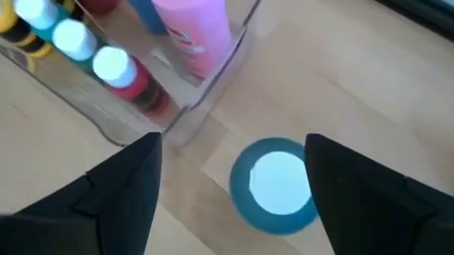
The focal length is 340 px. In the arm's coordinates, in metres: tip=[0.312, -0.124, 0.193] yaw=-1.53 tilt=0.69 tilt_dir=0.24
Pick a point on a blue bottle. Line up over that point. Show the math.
Blue bottle: at (277, 186)
Where the gripper would land: (246, 165)
Gap right in the picture ~ 0.015 m
Gap up in the picture ~ -0.010 m
Picture right, in the arm's axes = (cos(yaw), sin(yaw)) = (cos(-1.53), sin(-1.53)) = (0.041, -0.999)
Picture up, in the arm's axes = (-sin(yaw), cos(yaw)) = (0.999, 0.041)
Move = gap right * picture right + gap up * picture up = 0.015 * (0.041, -0.999) + (-0.010) * (0.999, 0.041) = (-0.009, -0.015) m
Goal = tip + move = (0.312, -0.124) + (-0.009, -0.015) = (0.303, -0.139) m
Distance to move = sqrt((-0.009)**2 + (-0.015)**2) = 0.017 m
Already lined up (within 0.02 m)? 0.017 < 0.02, so yes
